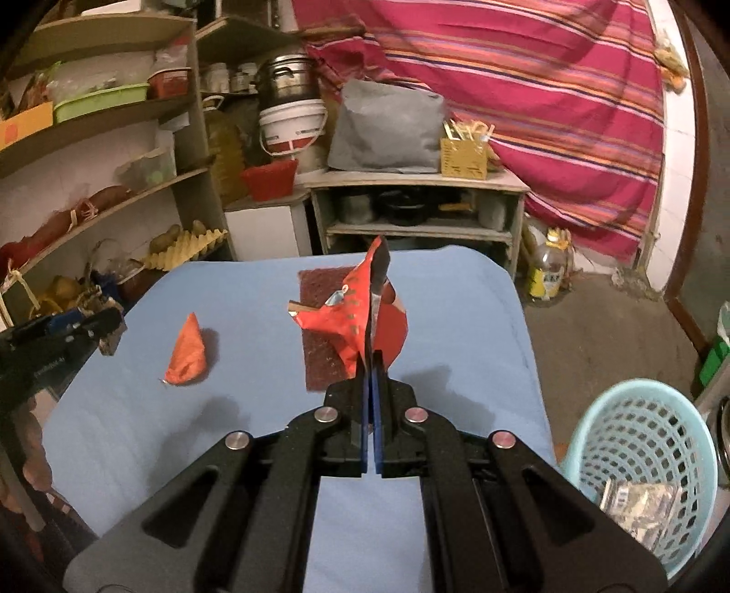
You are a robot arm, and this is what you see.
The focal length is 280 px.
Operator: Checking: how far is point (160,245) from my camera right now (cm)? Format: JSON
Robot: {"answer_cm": 85.8}
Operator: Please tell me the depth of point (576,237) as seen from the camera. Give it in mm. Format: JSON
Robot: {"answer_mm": 1125}
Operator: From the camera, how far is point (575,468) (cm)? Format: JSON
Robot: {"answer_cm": 14.1}
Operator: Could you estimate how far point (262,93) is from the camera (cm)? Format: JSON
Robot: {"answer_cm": 94.0}
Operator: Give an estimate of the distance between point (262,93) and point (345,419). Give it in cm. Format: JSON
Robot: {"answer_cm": 131.7}
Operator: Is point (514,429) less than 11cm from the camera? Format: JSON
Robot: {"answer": false}
